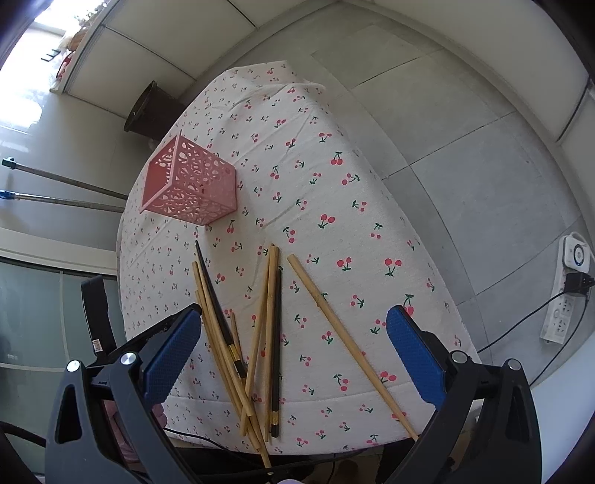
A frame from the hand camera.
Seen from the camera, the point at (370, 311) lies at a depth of 18.1 cm.
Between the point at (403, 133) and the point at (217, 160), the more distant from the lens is the point at (403, 133).
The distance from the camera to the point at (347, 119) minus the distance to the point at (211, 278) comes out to 22.6 cm.
